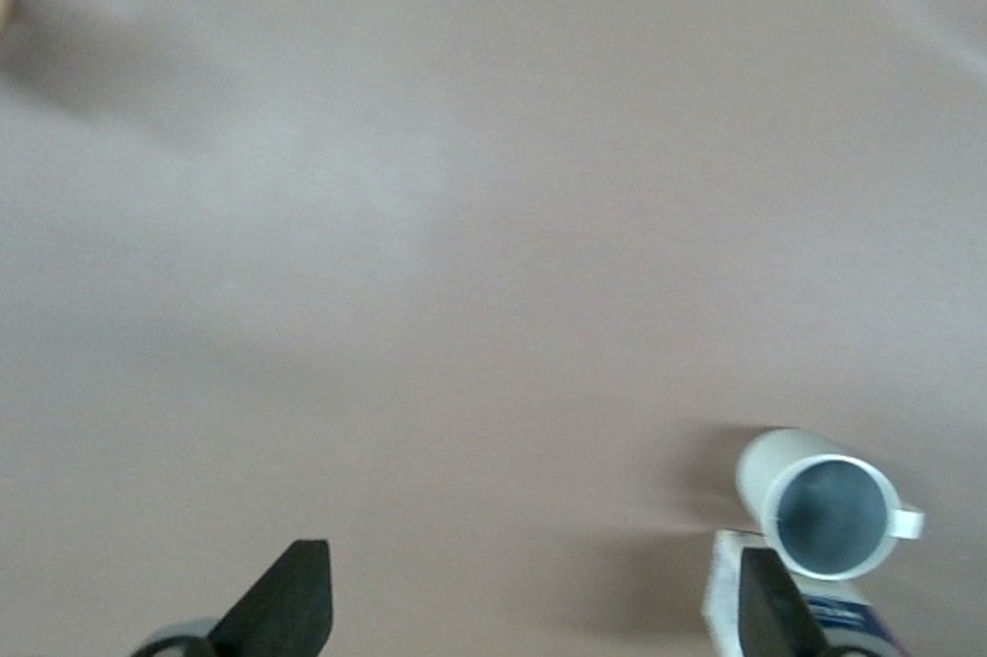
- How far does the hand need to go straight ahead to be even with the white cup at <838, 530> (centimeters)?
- About 31.8 centimeters, forward only.
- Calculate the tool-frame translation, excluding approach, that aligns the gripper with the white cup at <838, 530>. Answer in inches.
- Move 7.6 inches right and 4.5 inches down.
